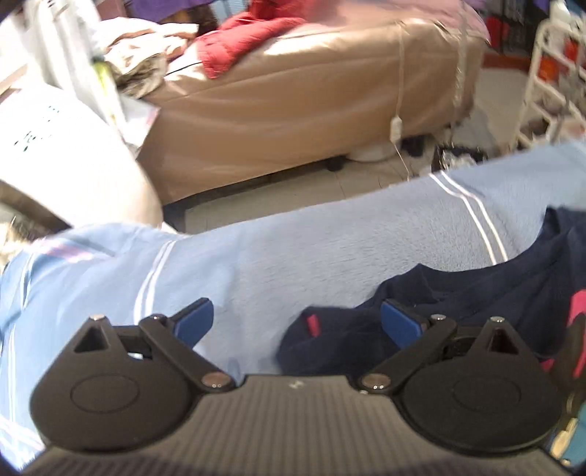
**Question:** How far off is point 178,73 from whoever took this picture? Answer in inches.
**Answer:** approx. 28.4 in

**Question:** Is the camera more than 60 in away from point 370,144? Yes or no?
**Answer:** no

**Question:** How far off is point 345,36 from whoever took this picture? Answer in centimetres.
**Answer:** approx. 67.5 cm

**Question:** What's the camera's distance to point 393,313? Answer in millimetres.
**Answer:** approx. 119 mm

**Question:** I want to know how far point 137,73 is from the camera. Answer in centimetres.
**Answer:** approx. 67.8 cm

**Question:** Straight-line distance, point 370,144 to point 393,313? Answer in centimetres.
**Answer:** approx. 107.6 cm

